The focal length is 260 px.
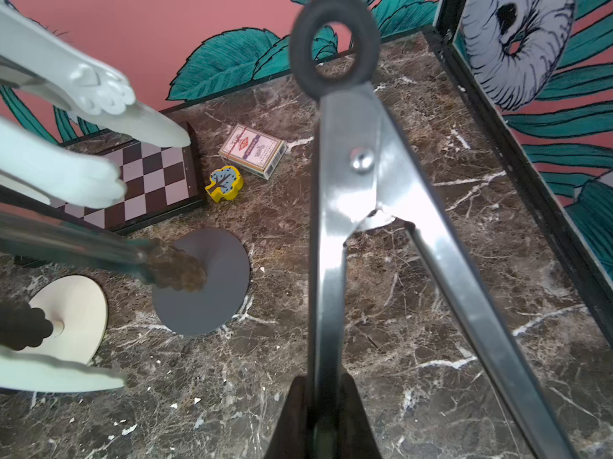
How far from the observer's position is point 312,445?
2.81 inches

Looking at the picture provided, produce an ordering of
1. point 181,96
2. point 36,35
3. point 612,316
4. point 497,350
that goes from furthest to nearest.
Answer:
point 181,96, point 612,316, point 36,35, point 497,350

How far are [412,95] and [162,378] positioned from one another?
0.531 meters

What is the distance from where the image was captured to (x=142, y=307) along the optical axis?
1.210ft

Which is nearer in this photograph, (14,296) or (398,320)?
(398,320)

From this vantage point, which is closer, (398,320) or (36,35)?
(36,35)

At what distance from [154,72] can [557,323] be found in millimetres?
689

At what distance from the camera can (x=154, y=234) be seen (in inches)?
16.06

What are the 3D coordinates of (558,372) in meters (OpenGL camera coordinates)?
(0.273, -0.145, -0.260)

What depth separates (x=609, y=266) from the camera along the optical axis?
1.030 ft

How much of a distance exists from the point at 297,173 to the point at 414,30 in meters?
0.362

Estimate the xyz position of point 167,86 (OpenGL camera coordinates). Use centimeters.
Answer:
(-25.7, 24.9, -50.0)

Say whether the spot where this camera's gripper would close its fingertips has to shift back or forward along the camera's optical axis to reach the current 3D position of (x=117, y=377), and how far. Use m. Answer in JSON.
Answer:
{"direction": "forward", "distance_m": 0.060}

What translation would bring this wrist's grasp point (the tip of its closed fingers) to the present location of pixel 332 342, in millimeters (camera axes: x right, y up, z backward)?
(1, 25, 27)

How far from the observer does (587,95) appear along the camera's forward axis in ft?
0.979

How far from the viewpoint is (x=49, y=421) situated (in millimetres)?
335

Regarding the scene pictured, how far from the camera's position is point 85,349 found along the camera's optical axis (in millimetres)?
356

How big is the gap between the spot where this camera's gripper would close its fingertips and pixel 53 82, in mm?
181

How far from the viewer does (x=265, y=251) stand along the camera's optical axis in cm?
36.7

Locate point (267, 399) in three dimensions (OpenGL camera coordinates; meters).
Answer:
(-0.045, -0.187, -0.301)

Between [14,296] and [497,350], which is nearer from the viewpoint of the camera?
[497,350]

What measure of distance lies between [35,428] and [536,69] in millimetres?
804

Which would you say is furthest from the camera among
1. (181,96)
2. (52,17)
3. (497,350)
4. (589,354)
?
(181,96)

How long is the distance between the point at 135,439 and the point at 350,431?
1.232ft

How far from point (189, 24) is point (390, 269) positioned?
0.472 meters

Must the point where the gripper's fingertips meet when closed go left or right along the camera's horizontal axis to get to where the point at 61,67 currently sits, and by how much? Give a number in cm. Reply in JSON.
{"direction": "left", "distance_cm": 12.2}

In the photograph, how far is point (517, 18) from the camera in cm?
36.7
